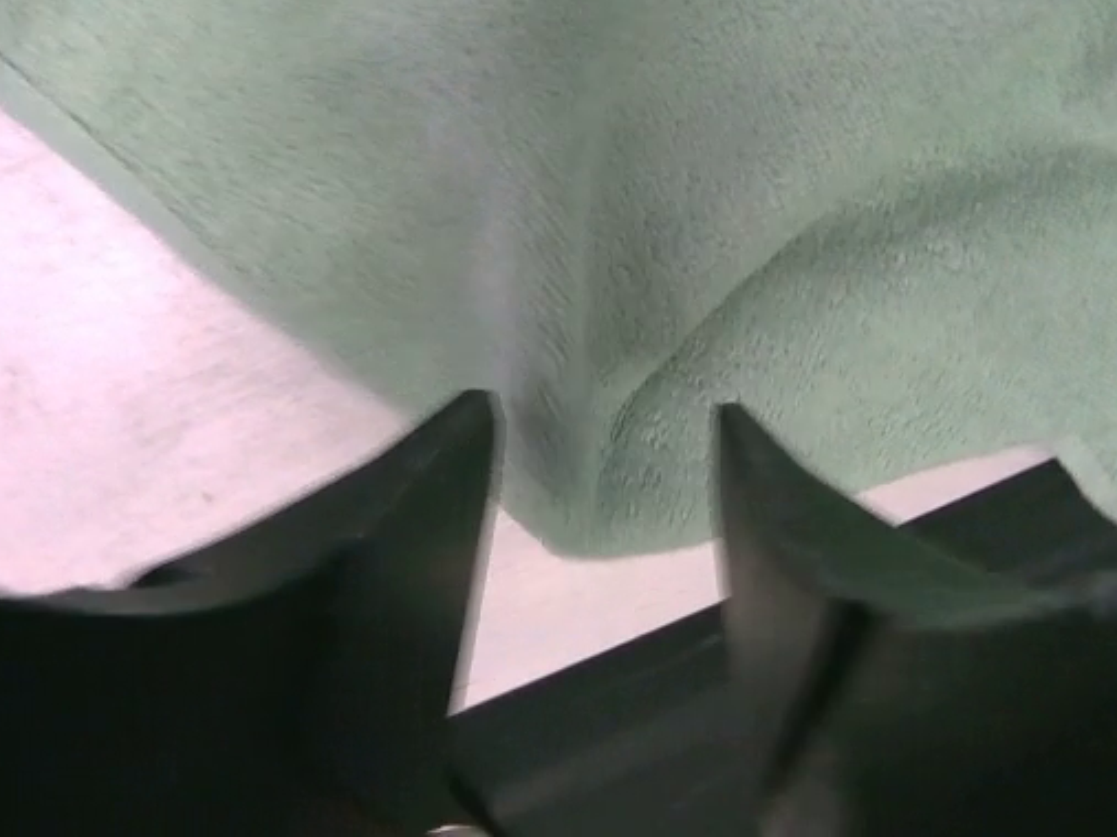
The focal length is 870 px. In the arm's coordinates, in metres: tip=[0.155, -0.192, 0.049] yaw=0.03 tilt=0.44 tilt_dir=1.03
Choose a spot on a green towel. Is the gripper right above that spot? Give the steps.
Green towel: at (886, 115)
Going straight down, the gripper lands at: (581, 363)
Error right in the picture ≈ 0.067 m
Error up in the picture ≈ 0.038 m
Picture right, in the arm's axes = (cos(yaw), sin(yaw)) = (cos(0.03), sin(0.03)) = (1.000, 0.030)
Picture up, in the arm's axes = (-sin(yaw), cos(yaw)) = (-0.030, 1.000)
Move = error right × picture right + error up × picture up = 0.067 × (1.000, 0.030) + 0.038 × (-0.030, 1.000) = (0.066, 0.040) m
New position = tip + move = (0.155, -0.192) + (0.066, 0.040) = (0.221, -0.152) m
Distance to move = √(0.066² + 0.040²) = 0.077 m
Lined up (within 0.02 m)? 0.077 ≥ 0.02, so no
